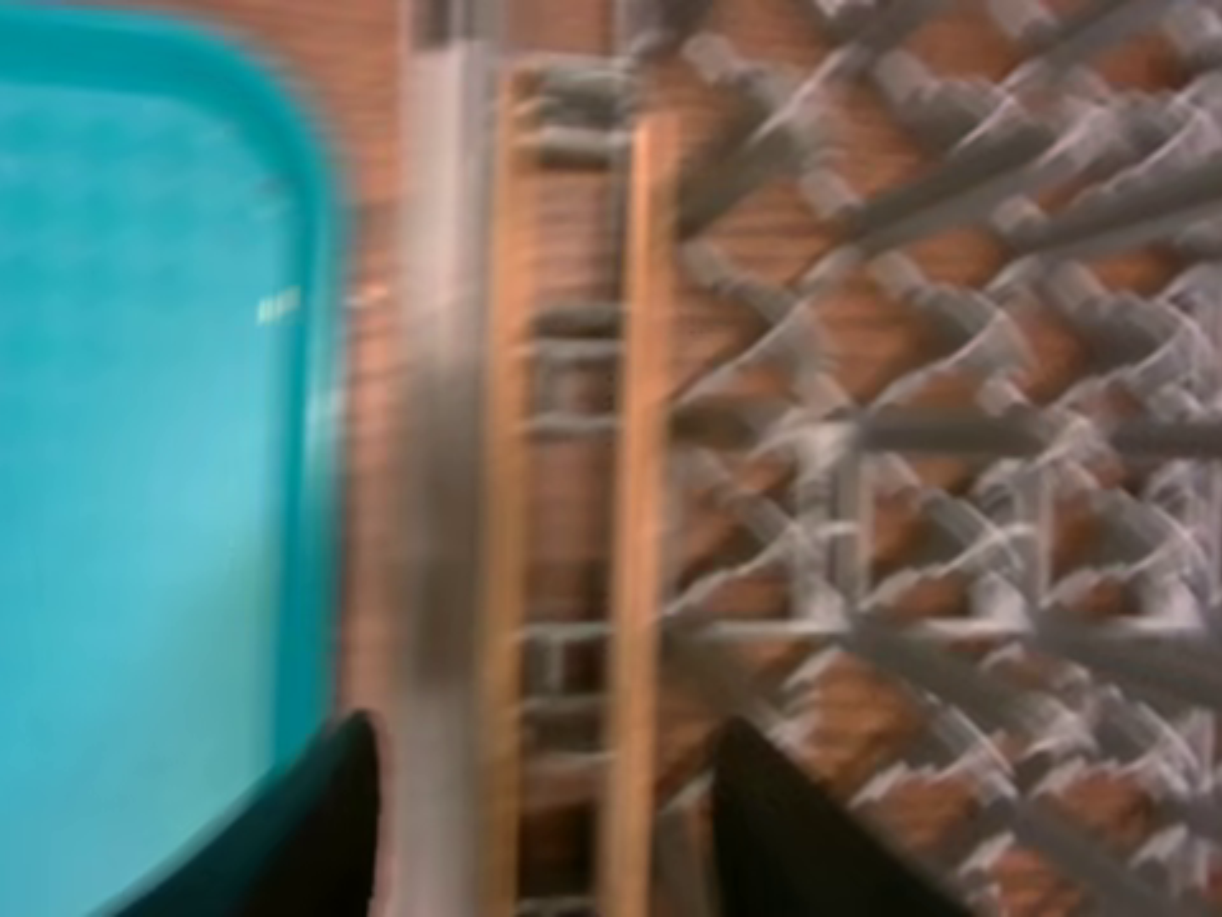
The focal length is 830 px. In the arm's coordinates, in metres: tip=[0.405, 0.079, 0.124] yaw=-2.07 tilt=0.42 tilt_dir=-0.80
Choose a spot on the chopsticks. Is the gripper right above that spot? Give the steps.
Chopsticks: pixel (632, 383)
Going straight down, the gripper lands at: (483, 576)
Offset right in the picture ≈ 0.037 m
Offset up in the picture ≈ 0.050 m
Picture right, in the arm's axes = (cos(yaw), sin(yaw)) = (cos(-2.07), sin(-2.07)) = (-0.479, -0.878)
Picture up, in the arm's axes = (-sin(yaw), cos(yaw)) = (0.878, -0.479)
Move = offset right × picture right + offset up × picture up = 0.037 × (-0.479, -0.878) + 0.050 × (0.878, -0.479) = (0.026, -0.056) m
New position = tip + move = (0.405, 0.079) + (0.026, -0.056) = (0.431, 0.023) m
Length of the move = √(0.026² + (-0.056)²) = 0.062 m
Lined up (within 0.02 m)? 0.062 ≥ 0.02, so no
